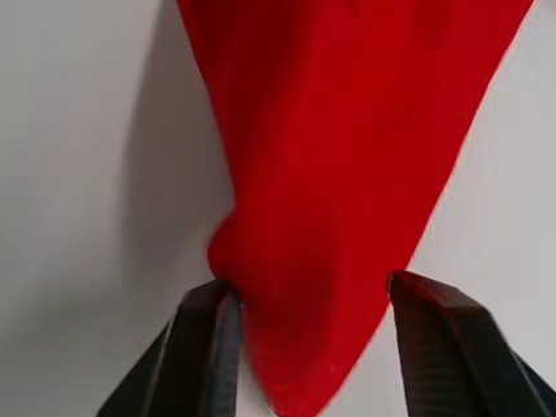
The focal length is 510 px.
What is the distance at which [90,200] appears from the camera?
0.334 feet

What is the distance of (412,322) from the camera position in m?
0.085

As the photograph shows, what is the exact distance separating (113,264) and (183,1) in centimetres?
6.0

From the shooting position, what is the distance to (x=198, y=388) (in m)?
0.063

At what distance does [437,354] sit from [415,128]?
8.8 cm

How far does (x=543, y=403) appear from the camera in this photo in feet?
0.198

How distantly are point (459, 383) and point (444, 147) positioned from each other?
0.102 meters

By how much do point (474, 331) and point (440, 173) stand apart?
0.091 m

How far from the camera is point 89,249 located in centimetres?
10.0

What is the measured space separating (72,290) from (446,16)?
0.135m

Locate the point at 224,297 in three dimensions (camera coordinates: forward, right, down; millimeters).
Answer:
(81, -9, 14)

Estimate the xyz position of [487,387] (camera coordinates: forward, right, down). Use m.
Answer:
(0.061, 0.026, 0.022)

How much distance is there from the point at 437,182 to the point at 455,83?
3.3 cm

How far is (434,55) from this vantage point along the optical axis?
0.512 feet

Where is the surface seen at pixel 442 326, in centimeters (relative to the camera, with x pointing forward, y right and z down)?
(7.0, 2.3, 1.7)

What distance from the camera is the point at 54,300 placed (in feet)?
0.309

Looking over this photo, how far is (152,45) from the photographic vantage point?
111 millimetres

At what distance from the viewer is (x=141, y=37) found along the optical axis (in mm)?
111
